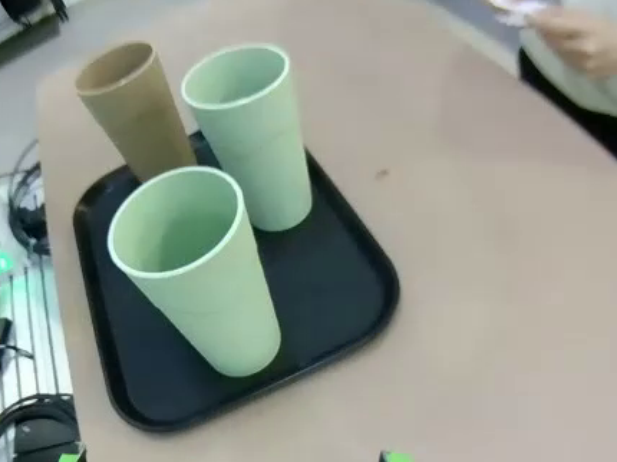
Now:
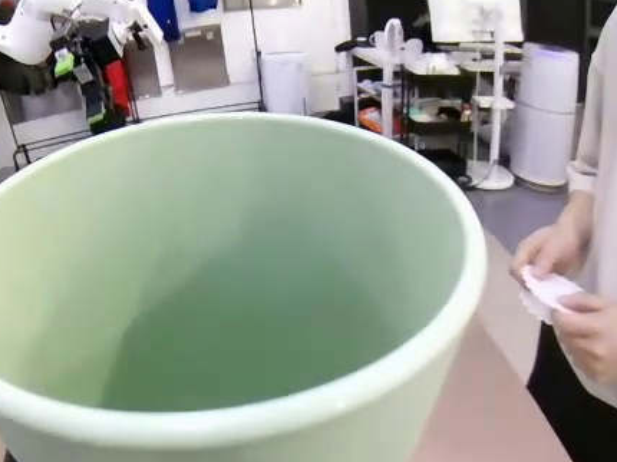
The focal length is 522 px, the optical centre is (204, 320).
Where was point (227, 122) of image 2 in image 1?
moved
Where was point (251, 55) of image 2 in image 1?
out of view
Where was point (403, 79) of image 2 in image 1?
out of view
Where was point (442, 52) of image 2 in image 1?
out of view
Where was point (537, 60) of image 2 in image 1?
out of view
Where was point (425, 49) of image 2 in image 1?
out of view
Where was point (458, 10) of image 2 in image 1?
out of view
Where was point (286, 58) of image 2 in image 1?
out of view
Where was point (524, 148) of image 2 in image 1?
out of view
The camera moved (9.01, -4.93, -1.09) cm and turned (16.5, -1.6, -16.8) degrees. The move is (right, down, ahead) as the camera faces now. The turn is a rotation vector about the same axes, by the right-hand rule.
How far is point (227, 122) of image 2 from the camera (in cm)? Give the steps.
In image 1: it moved, so can't triangulate
Estimated depth ≈ 11.0 cm
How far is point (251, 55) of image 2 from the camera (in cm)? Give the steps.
In image 1: out of view, so can't triangulate
Estimated depth ≈ 330.2 cm
